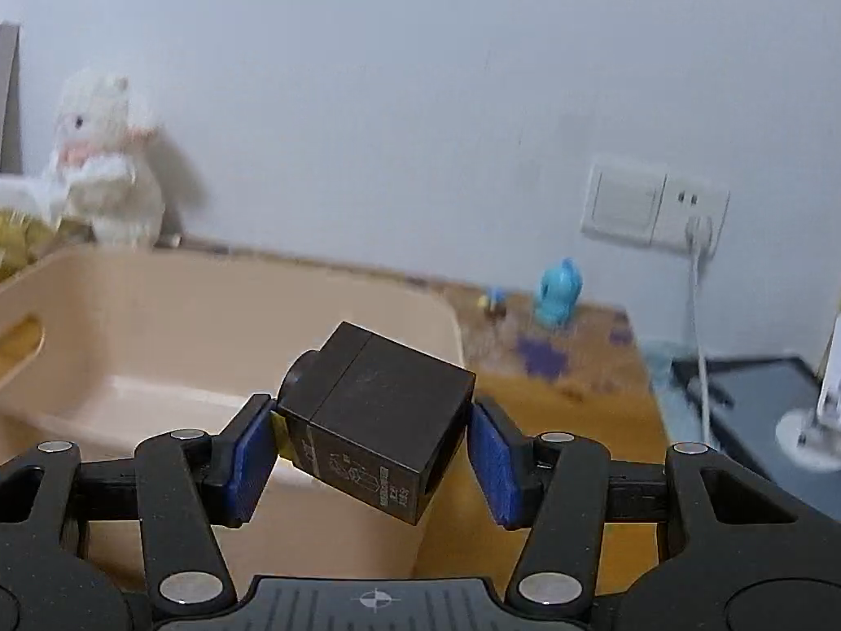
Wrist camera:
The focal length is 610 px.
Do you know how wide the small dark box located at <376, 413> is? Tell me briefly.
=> I'd estimate 38 millimeters.
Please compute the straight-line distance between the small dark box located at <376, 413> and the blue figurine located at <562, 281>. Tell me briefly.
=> Estimated: 538 millimeters.
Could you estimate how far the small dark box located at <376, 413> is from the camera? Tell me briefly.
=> Roughly 128 millimeters from the viewpoint.
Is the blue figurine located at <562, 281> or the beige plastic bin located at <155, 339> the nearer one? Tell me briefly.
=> Looks like the beige plastic bin.
